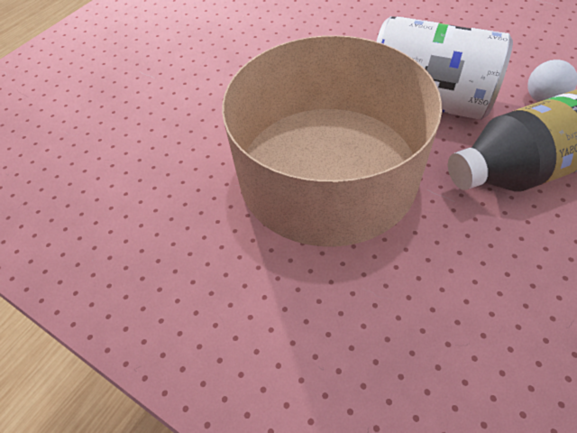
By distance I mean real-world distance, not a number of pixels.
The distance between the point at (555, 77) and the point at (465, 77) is 9.5 cm.
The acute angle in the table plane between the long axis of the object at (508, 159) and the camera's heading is 73 degrees.
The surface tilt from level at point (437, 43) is 24 degrees.
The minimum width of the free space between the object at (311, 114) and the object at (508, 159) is 1.7 cm.
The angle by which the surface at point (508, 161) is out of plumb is 37 degrees.
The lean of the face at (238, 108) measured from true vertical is 0 degrees.
